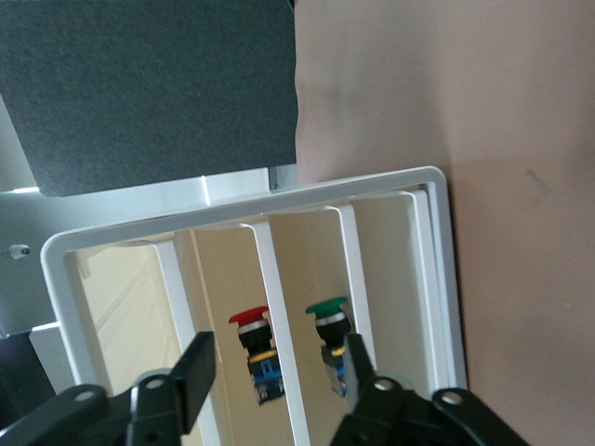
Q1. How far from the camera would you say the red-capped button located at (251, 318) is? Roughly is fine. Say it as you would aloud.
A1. Thirty-two centimetres.

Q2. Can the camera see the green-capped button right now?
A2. Yes.

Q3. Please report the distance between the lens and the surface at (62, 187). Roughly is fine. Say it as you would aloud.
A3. Two hundred forty-five centimetres.

